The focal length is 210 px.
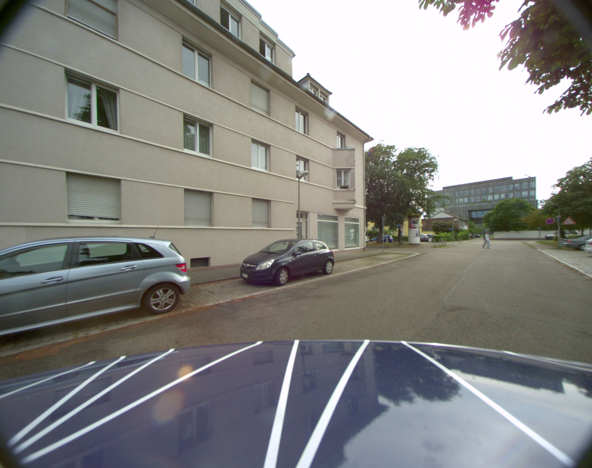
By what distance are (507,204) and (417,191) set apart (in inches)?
1772

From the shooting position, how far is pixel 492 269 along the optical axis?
1000 cm

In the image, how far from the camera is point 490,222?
183 ft

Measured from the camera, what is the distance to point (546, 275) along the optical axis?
873 centimetres

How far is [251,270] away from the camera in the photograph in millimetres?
6356

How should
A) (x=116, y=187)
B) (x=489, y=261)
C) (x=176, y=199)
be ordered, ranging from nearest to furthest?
(x=116, y=187), (x=176, y=199), (x=489, y=261)

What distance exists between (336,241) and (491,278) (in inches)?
369

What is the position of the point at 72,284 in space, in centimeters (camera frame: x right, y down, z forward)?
(-362, 77, 334)

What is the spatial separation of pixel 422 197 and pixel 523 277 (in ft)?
77.1

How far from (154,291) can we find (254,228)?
22.1 ft

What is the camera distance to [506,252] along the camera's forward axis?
1836cm

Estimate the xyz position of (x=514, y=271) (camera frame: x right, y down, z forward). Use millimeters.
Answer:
(9874, 1601, 9429)

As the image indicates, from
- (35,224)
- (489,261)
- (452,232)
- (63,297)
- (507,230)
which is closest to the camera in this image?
(63,297)

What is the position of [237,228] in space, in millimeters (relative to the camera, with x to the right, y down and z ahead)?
(-2810, -367, 9792)

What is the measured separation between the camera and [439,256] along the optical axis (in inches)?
609

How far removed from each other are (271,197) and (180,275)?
24.4 ft

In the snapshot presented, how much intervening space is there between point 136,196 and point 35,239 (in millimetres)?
2599

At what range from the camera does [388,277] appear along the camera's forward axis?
8.16m

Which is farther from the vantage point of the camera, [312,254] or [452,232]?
[452,232]

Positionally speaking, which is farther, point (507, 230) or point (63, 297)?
point (507, 230)

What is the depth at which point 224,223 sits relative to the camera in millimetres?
9349

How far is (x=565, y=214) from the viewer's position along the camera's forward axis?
2049 cm
